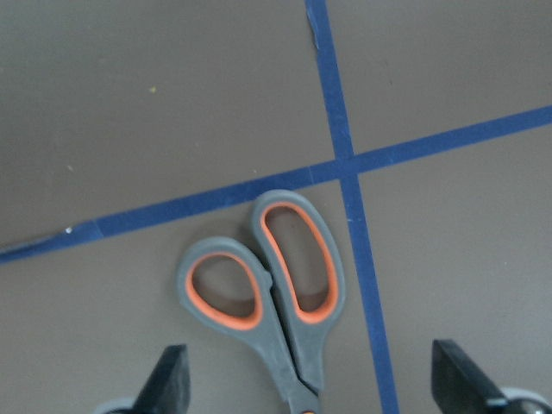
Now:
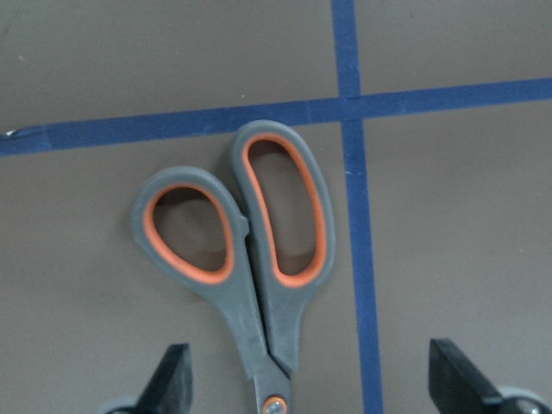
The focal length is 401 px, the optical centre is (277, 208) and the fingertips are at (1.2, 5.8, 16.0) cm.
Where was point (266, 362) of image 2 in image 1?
[297, 386]
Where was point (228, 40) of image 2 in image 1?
[237, 126]
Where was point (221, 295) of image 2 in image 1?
[254, 337]
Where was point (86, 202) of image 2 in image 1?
[135, 276]
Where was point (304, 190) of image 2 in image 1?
[314, 242]
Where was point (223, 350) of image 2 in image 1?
[261, 380]
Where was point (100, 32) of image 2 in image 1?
[131, 135]
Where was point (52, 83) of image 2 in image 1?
[97, 183]
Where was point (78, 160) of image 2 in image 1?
[126, 244]
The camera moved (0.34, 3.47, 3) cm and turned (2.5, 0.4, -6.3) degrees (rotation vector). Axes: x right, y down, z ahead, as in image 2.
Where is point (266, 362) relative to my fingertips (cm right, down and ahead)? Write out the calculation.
Same point in image 1: (297, 386)
Lens distortion: small
Without the rotation = (297, 386) rotated by (-2.5, -0.4, 6.3) degrees = (274, 408)
Disparity in y = 408 - 362 = 46 px
Pixels from centre = 408 - 208 = 200 px
Depth = (focal length · move down - pixels from centre · move ahead) / disparity = (401 · 3.47 - 200 · 3) / 46 = (1391.47 - 600) / 46 = 791.47 / 46 = 17.2 cm
Right of the camera = (x - centre x) · depth / focal length = (266 - 277) · 17.2 / 401 = -0.5 cm
Down from the camera = (y - centre y) · depth / focal length = (362 - 208) · 17.2 / 401 = 6.6 cm
From the fingertips = (right, down, depth) - fingertips = (-0.5, 6.6, 17.2) - (1.2, 5.8, 16.0) = (-1.7, 0.8, 1.2) cm
Between the fingers? maybe
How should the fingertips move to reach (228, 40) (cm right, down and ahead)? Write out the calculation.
Same point in image 1: (237, 126)
Lens distortion: small
Without the rotation = (237, 126) rotated by (-2.5, -0.4, 6.3) degrees = (243, 140)
Disparity in y = 140 - 40 = 100 px
Pixels from centre = 140 - 208 = -68 px
Depth = (focal length · move down - pixels from centre · move ahead) / disparity = (401 · 3.47 - (-68) · 3) / 100 = (1391.47 - (-204)) / 100 = 1595.47 / 100 = 16.0 cm
Right of the camera = (x - centre x) · depth / focal length = (228 - 277) · 16.0 / 401 = -2.0 cm
Down from the camera = (y - centre y) · depth / focal length = (40 - 208) · 16.0 / 401 = -6.7 cm
From the fingertips = (right, down, depth) - fingertips = (-2.0, -6.7, 16.0) - (1.2, 5.8, 16.0) = (-3.2, -12.5, 0.0) cm
Between the fingers? no
